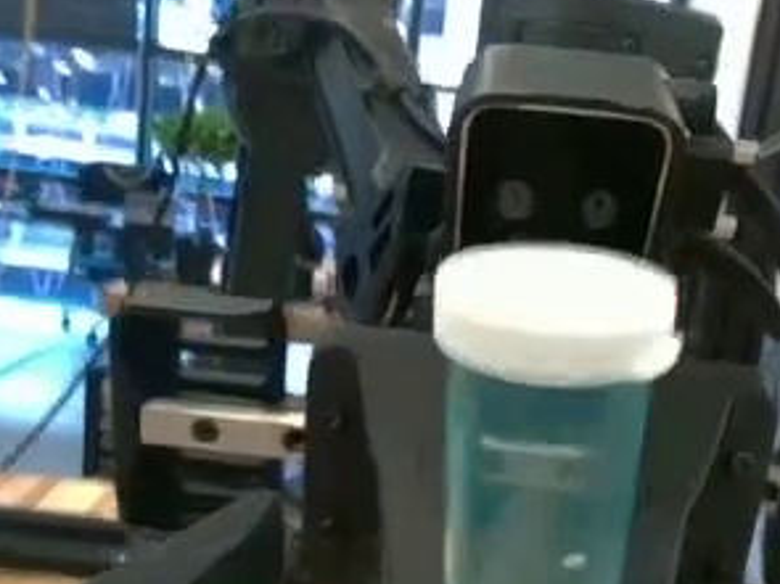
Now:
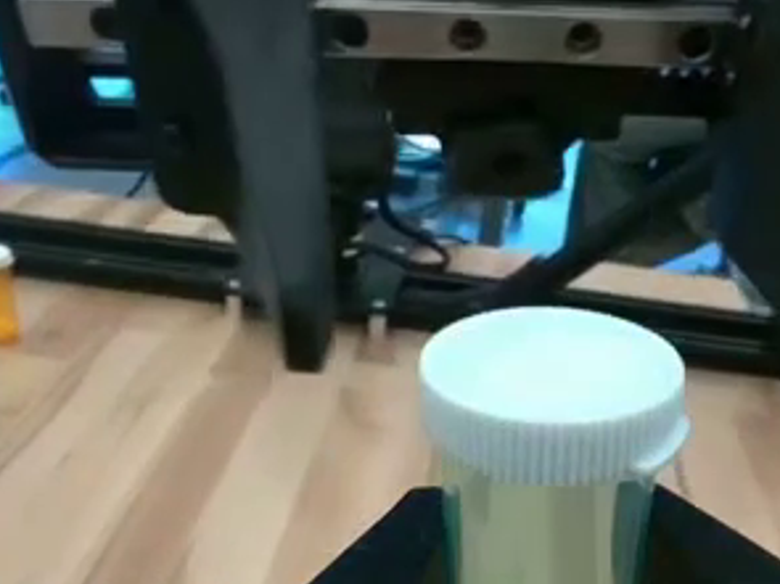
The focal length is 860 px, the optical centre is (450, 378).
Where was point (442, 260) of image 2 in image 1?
hidden
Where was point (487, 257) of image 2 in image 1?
hidden
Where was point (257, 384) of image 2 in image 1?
out of view
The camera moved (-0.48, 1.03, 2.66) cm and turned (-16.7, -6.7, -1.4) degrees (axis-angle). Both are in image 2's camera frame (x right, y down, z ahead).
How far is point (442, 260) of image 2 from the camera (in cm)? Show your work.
Match in image 1: hidden, so can't triangulate
Estimated depth ≈ 70.2 cm
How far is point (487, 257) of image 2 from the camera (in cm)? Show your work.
Match in image 1: hidden, so can't triangulate
Estimated depth ≈ 77.3 cm
